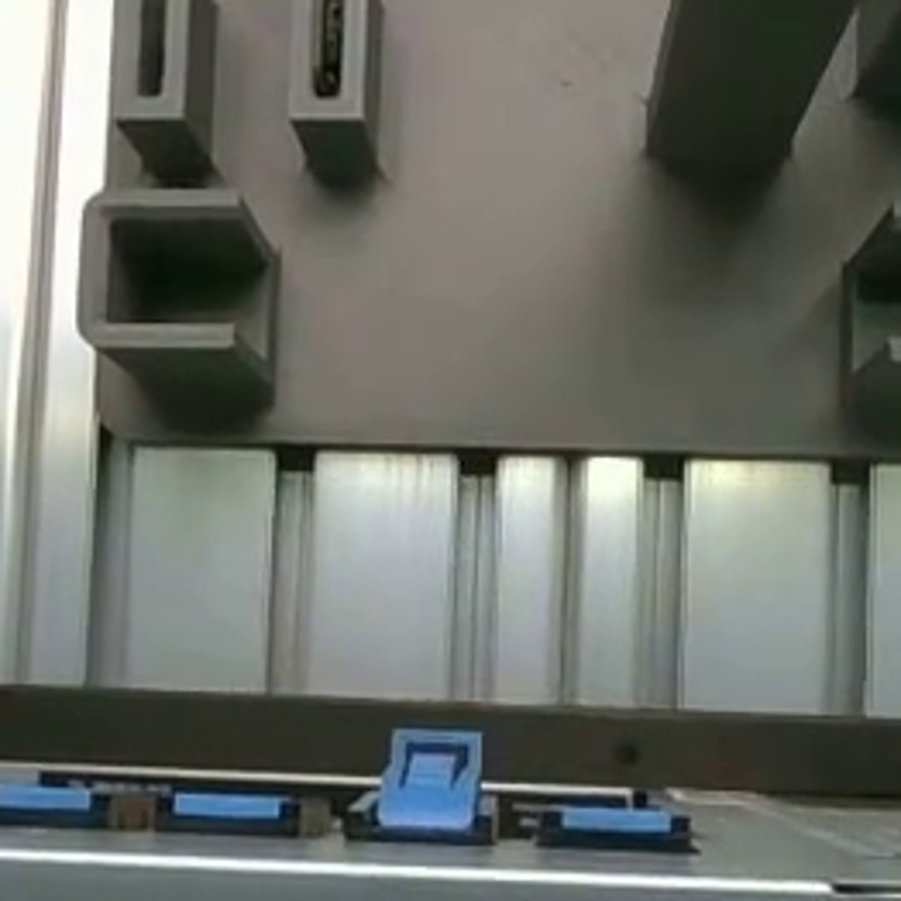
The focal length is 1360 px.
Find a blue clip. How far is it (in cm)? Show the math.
Pixel: (431, 782)
Edges: (383, 780), (479, 780)
Span in pixels = 479 - 383 = 96 px
Real span ≈ 1.1 cm
Distance from the camera = focal length · real span / span in pixels = 1360 · 1.1 / 96 = 15.6 cm
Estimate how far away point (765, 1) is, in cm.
22.5
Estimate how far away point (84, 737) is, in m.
0.275
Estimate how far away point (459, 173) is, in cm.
29.5
